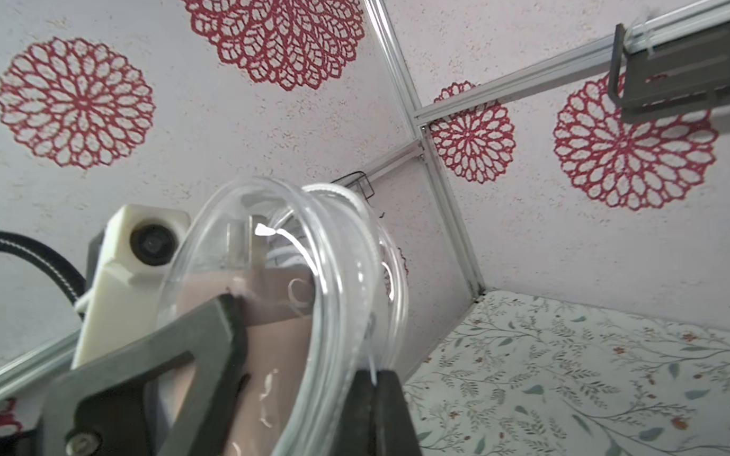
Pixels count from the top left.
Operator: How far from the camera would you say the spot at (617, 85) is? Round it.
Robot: about 41 centimeters
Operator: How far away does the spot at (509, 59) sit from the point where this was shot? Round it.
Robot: about 59 centimeters
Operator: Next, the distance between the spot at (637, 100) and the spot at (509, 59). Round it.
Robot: about 26 centimeters
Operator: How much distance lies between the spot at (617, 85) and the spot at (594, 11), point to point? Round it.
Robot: about 14 centimeters
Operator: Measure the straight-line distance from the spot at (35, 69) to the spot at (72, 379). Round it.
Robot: about 55 centimeters
